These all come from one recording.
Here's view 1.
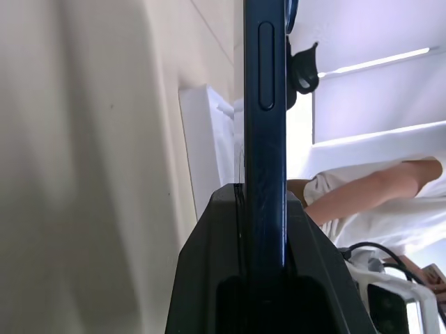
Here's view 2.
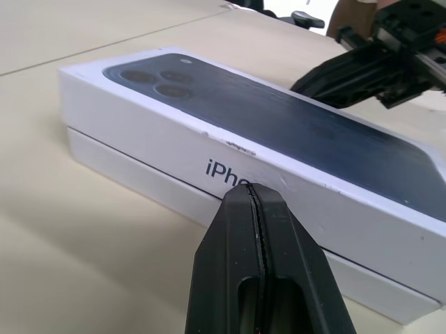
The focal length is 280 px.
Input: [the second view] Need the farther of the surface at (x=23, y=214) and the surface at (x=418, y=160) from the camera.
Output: surface at (x=418, y=160)
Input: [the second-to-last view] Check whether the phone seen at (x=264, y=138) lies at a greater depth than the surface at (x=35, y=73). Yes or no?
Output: No
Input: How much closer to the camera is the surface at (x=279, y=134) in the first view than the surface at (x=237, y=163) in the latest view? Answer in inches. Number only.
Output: 1.5
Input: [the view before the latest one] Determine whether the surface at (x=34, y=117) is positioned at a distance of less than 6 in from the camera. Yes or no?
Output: Yes
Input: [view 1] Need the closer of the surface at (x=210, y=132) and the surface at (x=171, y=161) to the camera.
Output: surface at (x=171, y=161)
